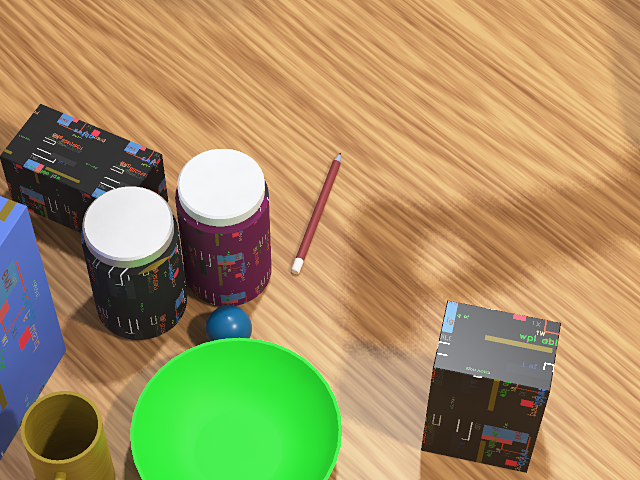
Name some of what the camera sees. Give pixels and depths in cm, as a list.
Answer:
- jar (224, 227): 128.9 cm

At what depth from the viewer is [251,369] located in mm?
1337

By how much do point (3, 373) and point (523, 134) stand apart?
0.587m

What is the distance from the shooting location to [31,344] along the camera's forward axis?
1285mm

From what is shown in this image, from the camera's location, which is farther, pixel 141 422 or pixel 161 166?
pixel 161 166

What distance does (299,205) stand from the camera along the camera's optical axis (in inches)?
57.64

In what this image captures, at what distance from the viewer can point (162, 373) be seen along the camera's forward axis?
4.301 feet

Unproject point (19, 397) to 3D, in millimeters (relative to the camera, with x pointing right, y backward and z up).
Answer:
(-263, -1301, -138)

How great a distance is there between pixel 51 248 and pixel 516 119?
0.489m

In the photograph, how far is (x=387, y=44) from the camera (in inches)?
62.26

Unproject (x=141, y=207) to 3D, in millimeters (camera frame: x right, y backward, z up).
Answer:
(-156, -1294, 28)

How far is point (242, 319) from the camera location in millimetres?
1346

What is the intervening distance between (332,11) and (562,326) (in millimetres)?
448

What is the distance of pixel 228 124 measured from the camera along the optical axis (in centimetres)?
152.0

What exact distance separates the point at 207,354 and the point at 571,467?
33.8 cm

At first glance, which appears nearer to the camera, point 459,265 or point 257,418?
point 257,418

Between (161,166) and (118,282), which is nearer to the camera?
(118,282)

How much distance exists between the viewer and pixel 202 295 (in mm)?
1387
